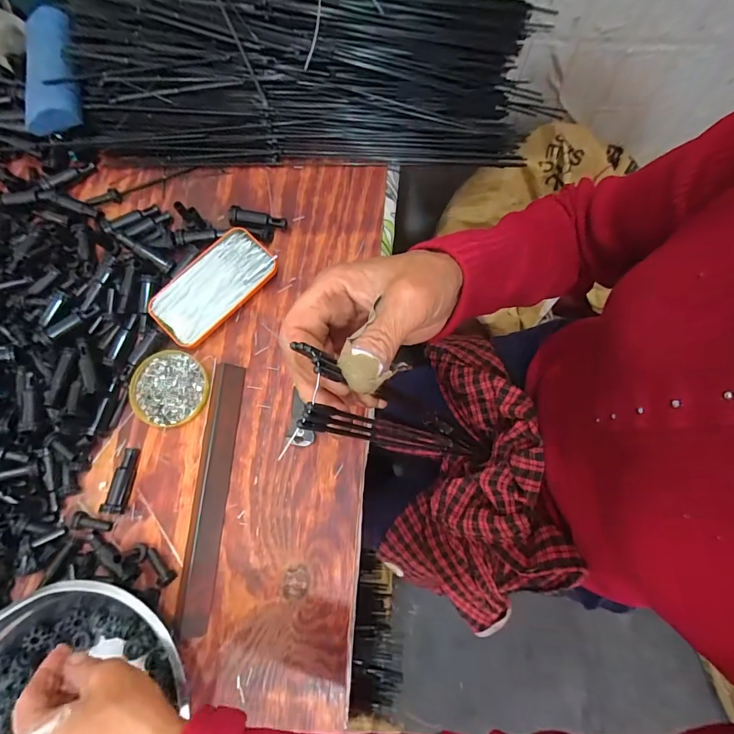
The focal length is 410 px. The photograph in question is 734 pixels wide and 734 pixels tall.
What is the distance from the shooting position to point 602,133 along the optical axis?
2.387ft

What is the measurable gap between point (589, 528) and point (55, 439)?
0.545 meters

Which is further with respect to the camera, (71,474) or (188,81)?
(188,81)

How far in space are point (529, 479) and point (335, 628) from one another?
0.255m

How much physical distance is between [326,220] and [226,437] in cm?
28.2

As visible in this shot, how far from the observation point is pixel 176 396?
0.456 meters

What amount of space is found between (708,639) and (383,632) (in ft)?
3.315

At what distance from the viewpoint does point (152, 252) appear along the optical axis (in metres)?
0.474

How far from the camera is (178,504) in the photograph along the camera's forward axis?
42.8 cm

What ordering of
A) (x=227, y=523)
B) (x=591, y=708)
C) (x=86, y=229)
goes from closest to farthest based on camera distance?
(x=227, y=523), (x=86, y=229), (x=591, y=708)

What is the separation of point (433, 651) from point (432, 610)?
94 millimetres

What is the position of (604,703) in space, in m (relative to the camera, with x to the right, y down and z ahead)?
(0.580, 0.821, 0.997)

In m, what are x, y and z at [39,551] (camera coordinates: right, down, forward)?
(-0.334, 0.188, 0.417)

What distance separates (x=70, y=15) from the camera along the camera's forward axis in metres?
0.504

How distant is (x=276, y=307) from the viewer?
481 millimetres

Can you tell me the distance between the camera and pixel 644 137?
728 millimetres

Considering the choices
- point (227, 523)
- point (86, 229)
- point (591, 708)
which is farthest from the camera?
point (591, 708)

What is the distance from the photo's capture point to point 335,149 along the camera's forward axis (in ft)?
1.707

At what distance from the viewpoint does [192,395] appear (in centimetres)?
45.5

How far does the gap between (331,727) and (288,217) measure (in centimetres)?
53.4

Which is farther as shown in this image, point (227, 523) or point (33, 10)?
point (33, 10)

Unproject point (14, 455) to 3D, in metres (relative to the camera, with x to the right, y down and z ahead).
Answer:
(-0.366, 0.092, 0.424)
